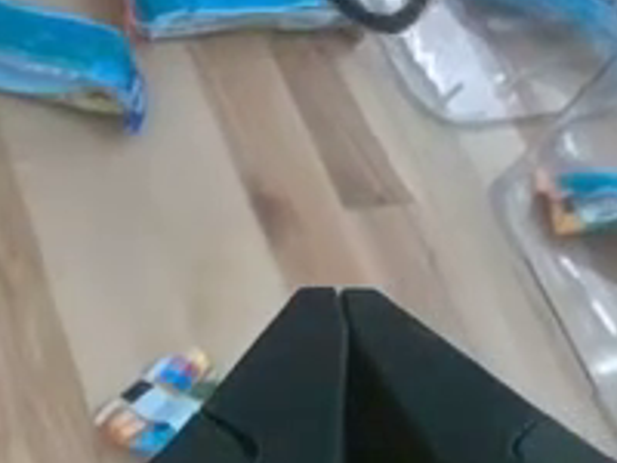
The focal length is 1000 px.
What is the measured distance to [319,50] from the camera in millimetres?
441

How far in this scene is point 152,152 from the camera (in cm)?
35.8

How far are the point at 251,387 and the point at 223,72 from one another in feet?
1.082

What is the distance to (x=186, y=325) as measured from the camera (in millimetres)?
328

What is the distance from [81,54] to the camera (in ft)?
1.103

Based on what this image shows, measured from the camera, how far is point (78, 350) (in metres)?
0.302

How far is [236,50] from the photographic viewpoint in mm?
411

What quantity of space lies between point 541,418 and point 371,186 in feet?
1.111

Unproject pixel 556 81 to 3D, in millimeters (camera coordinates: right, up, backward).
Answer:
(131, 80, -536)

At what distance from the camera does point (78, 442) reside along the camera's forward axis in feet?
0.941

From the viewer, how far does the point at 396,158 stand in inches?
17.02

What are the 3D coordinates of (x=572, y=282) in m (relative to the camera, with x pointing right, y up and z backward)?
(0.114, -0.021, -0.448)

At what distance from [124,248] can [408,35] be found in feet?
0.698

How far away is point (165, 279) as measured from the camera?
13.09 inches

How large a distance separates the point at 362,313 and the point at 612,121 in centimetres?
46.4

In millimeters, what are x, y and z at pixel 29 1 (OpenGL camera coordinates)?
(-104, 86, -362)
